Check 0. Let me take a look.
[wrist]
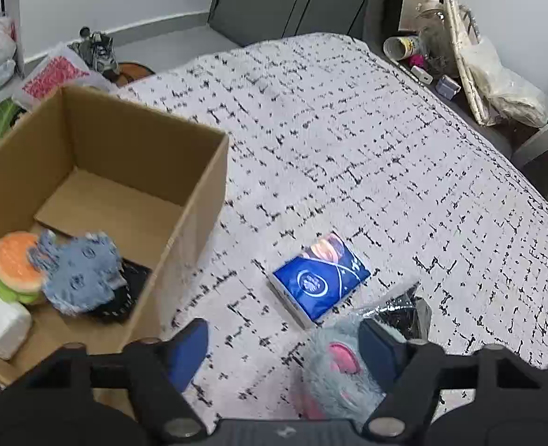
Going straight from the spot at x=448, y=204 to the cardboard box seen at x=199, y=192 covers 0.337m.
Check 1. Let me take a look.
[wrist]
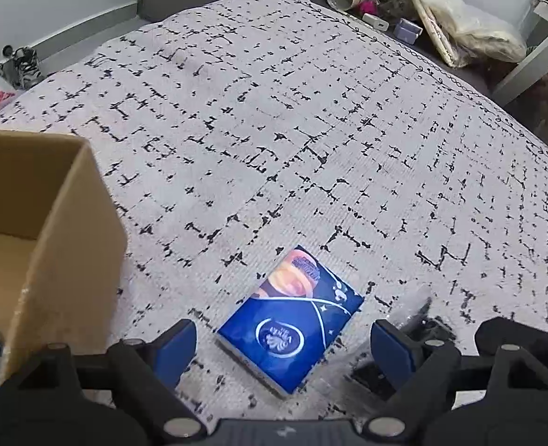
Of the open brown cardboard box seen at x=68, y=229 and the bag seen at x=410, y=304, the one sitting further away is the bag.
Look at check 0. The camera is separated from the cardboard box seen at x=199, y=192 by 0.196m.
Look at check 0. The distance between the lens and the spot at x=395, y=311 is 0.246m.
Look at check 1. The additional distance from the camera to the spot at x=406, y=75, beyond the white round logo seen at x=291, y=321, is 0.252m.
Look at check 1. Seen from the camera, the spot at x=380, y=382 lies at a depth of 0.162m.
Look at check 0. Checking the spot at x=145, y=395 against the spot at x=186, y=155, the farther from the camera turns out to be the spot at x=186, y=155.
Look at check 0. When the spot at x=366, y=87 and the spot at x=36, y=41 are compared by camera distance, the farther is the spot at x=36, y=41.
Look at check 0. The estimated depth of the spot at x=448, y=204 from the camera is 0.406m.
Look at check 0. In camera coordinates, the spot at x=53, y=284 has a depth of 0.194m.
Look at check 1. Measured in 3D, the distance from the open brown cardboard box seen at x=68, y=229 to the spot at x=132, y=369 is 0.061m.
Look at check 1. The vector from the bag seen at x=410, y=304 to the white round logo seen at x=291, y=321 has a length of 0.073m.
